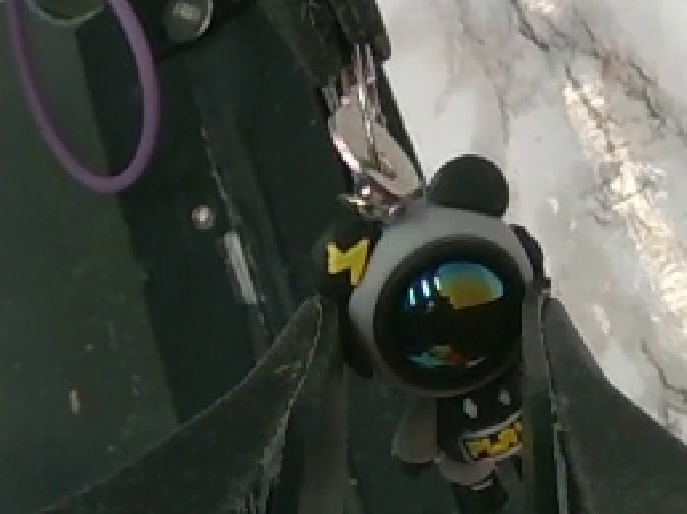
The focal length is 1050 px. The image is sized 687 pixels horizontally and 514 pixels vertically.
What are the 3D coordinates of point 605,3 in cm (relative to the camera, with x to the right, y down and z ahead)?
(10.2, -9.9, 39.5)

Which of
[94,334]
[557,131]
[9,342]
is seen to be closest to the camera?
[557,131]

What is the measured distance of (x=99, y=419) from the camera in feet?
1.752

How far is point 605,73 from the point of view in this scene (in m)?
0.393

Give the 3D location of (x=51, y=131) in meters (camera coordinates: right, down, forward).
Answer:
(-0.150, -0.066, 0.563)

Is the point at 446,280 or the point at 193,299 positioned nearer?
the point at 446,280

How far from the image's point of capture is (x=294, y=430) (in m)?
0.100

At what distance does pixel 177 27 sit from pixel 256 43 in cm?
4.7

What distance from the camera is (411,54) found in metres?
0.447

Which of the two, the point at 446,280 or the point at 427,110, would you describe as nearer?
the point at 446,280

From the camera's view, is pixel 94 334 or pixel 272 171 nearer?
pixel 272 171

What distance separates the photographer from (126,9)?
0.471 m

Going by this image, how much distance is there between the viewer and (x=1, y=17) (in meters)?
0.605

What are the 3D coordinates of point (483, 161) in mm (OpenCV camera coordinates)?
(19, -13, 142)

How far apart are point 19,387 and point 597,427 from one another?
514 millimetres

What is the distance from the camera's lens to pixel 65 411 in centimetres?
54.8

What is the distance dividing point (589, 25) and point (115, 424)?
0.295m

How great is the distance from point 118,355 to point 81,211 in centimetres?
7.8

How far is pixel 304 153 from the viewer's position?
477 millimetres

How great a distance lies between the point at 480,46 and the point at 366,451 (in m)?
0.175

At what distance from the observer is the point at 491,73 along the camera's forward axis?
1.388 feet

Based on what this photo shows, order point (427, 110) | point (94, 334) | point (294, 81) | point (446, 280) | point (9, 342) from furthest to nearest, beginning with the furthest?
point (9, 342)
point (94, 334)
point (294, 81)
point (427, 110)
point (446, 280)

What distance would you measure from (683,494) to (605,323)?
1.045 ft
